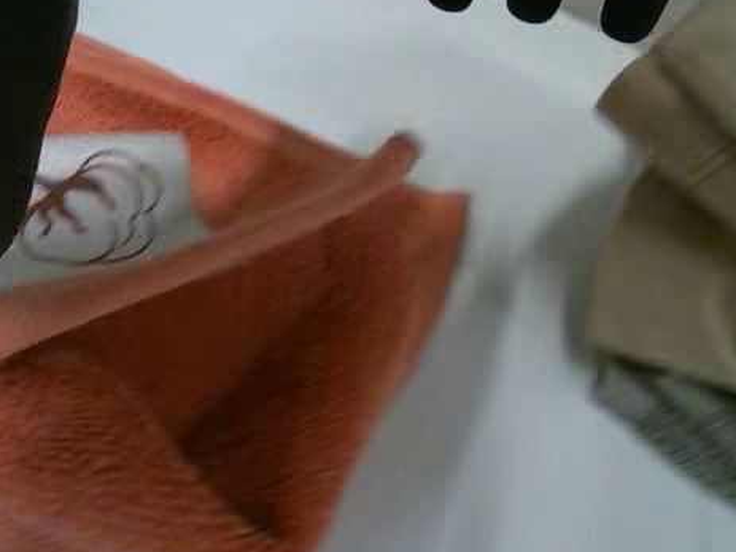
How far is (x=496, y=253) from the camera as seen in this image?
27.6 centimetres

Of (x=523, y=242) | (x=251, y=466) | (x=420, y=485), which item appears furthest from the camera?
(x=523, y=242)

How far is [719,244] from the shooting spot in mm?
200

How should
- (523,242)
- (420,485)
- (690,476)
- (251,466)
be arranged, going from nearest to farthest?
(251,466) < (420,485) < (690,476) < (523,242)

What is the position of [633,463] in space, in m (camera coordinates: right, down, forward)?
(0.092, 0.065, 0.226)

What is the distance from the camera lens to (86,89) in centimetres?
24.0

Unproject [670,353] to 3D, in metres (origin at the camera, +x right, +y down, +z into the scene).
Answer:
(0.096, 0.025, 0.207)

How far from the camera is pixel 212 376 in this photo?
0.17m

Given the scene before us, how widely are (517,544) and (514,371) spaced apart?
6.3 cm

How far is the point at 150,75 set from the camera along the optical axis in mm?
253

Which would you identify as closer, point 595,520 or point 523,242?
point 595,520

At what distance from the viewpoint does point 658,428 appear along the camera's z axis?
226 mm

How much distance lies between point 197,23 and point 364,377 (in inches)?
8.82

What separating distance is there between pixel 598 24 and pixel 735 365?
438mm

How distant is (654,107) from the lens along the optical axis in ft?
0.57

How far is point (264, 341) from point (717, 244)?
144 millimetres

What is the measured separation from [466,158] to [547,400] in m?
0.14

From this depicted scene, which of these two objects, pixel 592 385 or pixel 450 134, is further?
pixel 450 134

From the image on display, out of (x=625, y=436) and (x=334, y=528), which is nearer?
(x=334, y=528)

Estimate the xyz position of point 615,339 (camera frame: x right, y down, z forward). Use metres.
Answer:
(0.082, 0.021, 0.212)

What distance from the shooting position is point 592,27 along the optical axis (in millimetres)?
546

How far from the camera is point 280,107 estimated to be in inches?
11.53

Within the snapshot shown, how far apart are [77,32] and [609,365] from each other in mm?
267
